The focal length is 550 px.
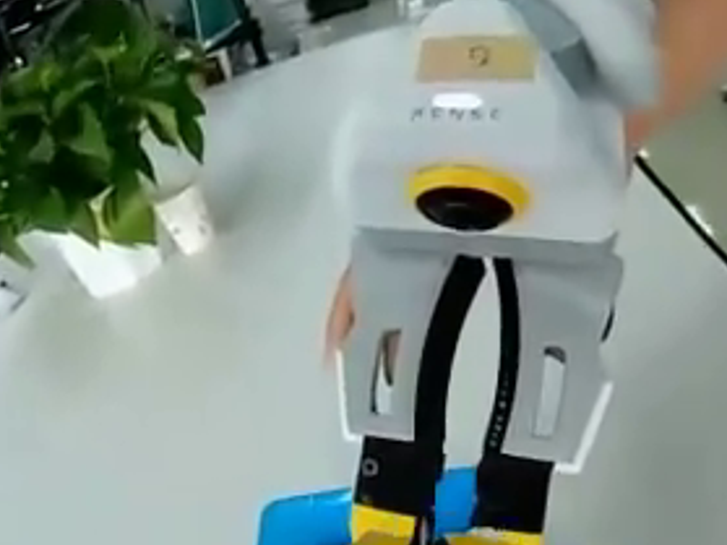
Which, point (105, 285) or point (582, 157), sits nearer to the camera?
point (582, 157)

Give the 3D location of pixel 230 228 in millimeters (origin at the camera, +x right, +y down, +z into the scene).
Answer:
(-170, -57, 688)

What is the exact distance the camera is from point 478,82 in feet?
0.35

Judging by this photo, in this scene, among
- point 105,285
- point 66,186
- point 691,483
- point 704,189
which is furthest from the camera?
point 704,189

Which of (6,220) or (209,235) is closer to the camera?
(6,220)

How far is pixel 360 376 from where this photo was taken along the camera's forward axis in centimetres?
16.7

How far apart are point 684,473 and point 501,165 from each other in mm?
237

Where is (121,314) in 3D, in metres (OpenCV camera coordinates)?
(-0.284, 0.046, 0.599)

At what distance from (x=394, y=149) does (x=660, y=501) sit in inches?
9.52

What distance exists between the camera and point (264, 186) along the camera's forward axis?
0.77 meters

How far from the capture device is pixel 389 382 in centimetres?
16.5

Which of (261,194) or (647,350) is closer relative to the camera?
(647,350)

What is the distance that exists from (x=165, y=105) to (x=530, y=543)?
53.5 cm

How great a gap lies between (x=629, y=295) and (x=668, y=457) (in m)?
0.14

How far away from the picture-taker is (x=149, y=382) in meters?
0.47

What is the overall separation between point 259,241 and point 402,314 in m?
0.48

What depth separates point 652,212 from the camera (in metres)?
0.44

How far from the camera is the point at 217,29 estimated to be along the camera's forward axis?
160.6 centimetres

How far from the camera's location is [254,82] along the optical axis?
4.883 feet

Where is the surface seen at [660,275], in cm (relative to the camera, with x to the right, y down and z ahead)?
(22.5, 0.1, 37.6)

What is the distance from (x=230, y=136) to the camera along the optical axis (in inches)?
41.86

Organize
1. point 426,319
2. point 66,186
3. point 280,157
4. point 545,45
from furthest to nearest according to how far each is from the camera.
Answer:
1. point 280,157
2. point 66,186
3. point 426,319
4. point 545,45

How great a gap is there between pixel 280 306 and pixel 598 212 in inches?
15.91
